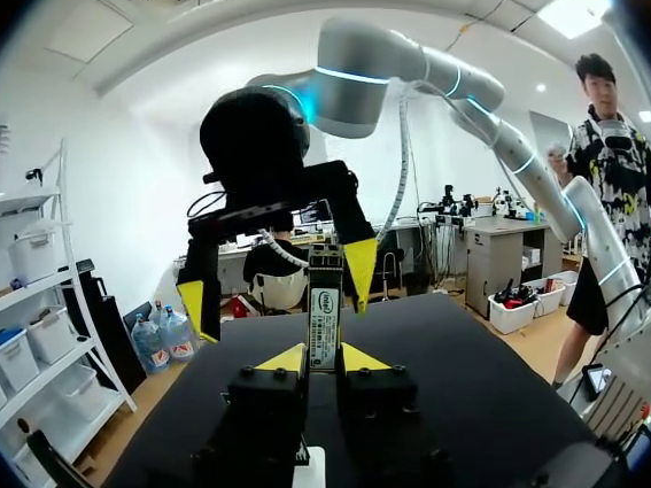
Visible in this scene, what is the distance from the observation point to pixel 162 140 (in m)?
2.27

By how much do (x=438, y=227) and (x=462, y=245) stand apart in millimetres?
486

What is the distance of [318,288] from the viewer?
3.94 inches

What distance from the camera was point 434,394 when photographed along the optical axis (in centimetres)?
29.6

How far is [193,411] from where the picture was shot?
29.7 centimetres

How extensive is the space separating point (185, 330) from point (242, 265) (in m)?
1.45

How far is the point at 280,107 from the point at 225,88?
3054 millimetres

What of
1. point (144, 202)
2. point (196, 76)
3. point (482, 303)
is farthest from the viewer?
point (196, 76)

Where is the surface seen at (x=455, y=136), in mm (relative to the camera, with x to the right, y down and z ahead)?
(1732, -1459, 2667)

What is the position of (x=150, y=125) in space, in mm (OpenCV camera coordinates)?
(-2035, -1426, 2040)

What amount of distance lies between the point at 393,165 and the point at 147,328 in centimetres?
308.2

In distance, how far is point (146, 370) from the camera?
53.18 inches

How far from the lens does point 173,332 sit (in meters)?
1.52

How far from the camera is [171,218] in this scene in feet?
8.01

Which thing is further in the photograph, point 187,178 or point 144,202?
point 187,178

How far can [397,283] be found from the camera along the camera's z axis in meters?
2.43

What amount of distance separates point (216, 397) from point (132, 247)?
219.2 cm

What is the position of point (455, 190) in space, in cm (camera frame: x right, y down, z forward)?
(167.9, -71.3, 276.2)

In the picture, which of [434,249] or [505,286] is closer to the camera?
[505,286]

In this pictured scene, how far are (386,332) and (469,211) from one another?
5.929ft

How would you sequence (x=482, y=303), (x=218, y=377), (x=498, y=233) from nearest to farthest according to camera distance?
(x=218, y=377) < (x=498, y=233) < (x=482, y=303)

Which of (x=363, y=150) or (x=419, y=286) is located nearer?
(x=419, y=286)

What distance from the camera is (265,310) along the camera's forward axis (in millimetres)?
1795
